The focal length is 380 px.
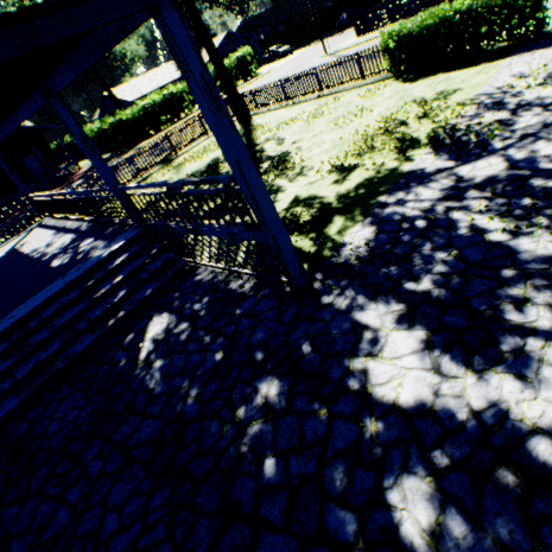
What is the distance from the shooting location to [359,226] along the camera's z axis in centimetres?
703

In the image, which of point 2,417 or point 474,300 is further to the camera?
point 2,417

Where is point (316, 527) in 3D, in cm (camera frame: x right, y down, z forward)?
(36, 217, 337)

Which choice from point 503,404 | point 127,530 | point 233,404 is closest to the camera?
point 503,404

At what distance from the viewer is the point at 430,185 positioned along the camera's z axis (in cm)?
709

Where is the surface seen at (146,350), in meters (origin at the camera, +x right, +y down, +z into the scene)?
(-2.24, 1.29, 6.76)

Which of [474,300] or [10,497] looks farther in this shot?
[10,497]

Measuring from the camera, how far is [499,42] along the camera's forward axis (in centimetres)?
1192

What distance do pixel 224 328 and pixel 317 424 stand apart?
260 centimetres

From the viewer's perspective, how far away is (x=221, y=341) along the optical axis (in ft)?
19.9

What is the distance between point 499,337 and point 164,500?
3995 millimetres

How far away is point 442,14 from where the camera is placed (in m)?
12.4

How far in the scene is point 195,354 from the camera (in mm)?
6075

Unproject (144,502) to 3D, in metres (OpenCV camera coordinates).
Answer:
(-1.44, 2.48, 4.34)

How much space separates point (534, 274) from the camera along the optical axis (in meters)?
4.43

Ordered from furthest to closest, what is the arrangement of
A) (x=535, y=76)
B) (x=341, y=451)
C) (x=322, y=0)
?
(x=322, y=0) > (x=535, y=76) > (x=341, y=451)

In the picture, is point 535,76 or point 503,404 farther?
point 535,76

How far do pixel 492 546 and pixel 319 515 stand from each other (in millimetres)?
1350

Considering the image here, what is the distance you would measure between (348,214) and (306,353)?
11.7 ft

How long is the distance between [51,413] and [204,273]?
3607mm

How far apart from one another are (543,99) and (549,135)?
200 cm

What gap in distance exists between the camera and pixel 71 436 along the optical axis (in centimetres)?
579

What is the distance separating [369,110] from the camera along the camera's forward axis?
12.7 m
